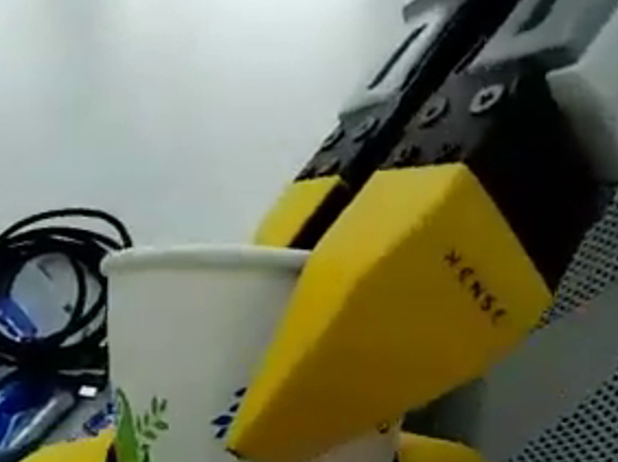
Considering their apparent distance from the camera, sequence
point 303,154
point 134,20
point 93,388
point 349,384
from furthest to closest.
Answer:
1. point 134,20
2. point 303,154
3. point 93,388
4. point 349,384

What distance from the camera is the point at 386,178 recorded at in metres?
0.06

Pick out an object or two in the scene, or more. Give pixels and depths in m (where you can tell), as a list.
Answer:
- white table (108, 66): 0.420 m
- coiled black cable (38, 290)

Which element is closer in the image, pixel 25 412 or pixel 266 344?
pixel 266 344

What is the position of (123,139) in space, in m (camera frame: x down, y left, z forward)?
(-0.073, 0.144, 0.337)

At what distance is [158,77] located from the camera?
0.40 meters

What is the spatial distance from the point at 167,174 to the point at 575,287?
264 mm

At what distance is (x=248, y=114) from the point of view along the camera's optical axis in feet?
1.20

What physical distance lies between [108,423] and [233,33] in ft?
1.41

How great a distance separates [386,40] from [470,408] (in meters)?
0.41

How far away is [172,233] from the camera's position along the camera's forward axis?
0.28 metres

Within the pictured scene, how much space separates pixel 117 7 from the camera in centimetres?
54.4

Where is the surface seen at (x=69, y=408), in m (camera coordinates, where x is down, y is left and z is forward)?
(0.080, 0.105, 0.175)

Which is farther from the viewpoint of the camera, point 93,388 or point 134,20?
point 134,20

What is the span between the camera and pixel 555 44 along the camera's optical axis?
5.4 centimetres

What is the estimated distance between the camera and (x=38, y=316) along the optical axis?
0.22m

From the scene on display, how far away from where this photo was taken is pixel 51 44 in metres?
0.46

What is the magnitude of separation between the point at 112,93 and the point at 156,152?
111mm
